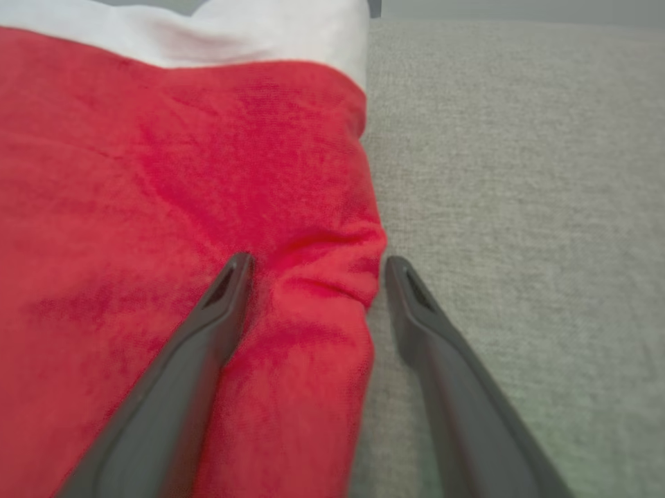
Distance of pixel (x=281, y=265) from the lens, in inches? Maybe 3.8 in.
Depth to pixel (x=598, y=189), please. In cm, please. Estimated at 11.3 cm.
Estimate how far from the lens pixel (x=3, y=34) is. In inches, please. That's 4.1 in.
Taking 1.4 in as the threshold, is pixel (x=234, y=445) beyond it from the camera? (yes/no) yes
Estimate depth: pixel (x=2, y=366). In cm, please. Estimated at 7.6 cm.
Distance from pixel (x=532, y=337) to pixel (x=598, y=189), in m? Close to 0.063 m.
